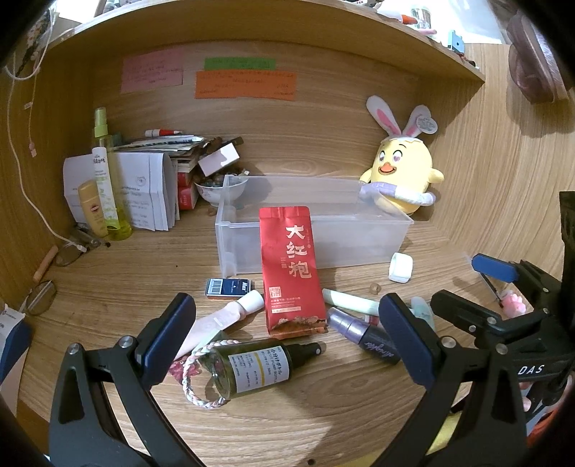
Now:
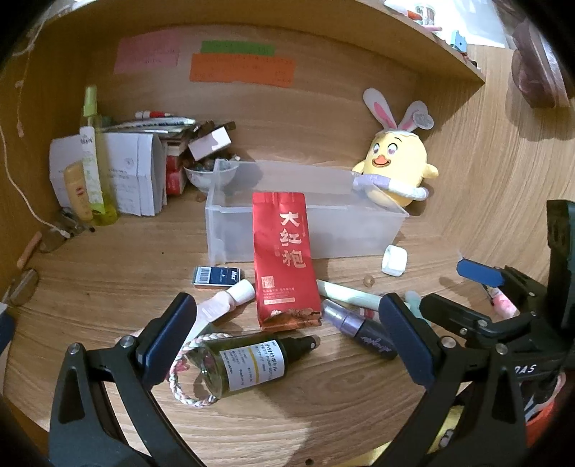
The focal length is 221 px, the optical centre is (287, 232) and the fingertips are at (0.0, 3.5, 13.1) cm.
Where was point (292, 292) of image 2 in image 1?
[298, 301]
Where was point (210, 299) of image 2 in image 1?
[221, 309]
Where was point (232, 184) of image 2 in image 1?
[242, 198]
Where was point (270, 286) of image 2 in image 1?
[277, 296]
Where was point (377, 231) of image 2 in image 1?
[382, 238]
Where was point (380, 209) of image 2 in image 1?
[386, 216]
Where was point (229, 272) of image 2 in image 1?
[239, 283]
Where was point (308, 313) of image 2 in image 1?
[314, 321]
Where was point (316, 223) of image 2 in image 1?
[321, 234]
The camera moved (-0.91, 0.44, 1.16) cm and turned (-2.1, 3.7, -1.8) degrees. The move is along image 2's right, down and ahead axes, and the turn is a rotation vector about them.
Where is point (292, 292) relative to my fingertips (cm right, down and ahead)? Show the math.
In image 1: (298, 301)
Lens distortion: small
Without the rotation = (298, 301) rotated by (2.1, -3.7, 1.8) degrees = (282, 292)
Parallax in x = 282 − 292 = -10 px
Pixels from centre = 282 − 287 = -5 px
Depth = (focal length × move right − pixels from centre × move ahead) ÷ parallax = (221 × (-0.91) − (-5) × 1.16) ÷ (-10) = (-201.11 − (-5.8)) ÷ (-10) = -195.31 ÷ (-10) = 19.5 cm
Right of the camera = (x − centre x) × depth ÷ focal length = (292 − 287) × 19.5 ÷ 221 = 0.4 cm
Down from the camera = (y − centre y) × depth ÷ focal length = (292 − 232) × 19.5 ÷ 221 = 5.3 cm
Offset = (right, down, depth) − fingertips = (0.4, 5.3, 19.5) − (0.0, 3.5, 13.1) = (0.4, 1.8, 6.4) cm
Would closing now pinch that exact spot? no
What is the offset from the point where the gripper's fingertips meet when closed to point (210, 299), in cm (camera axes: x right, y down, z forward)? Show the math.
In image 1: (221, 309)
Lens distortion: small
Without the rotation = (221, 309) rotated by (2.1, -3.7, 1.8) degrees = (204, 299)
Parallax in x = 204 − 210 = -6 px, too small to triangulate
Depth ≈ 18.8 cm
Right of the camera ≈ -7.1 cm
Down from the camera ≈ 6.2 cm
Offset = (right, down, depth) − fingertips = (-7.1, 6.2, 18.8) − (0.0, 3.5, 13.1) = (-7.1, 2.7, 5.7) cm
Would closing now pinch that exact spot? no
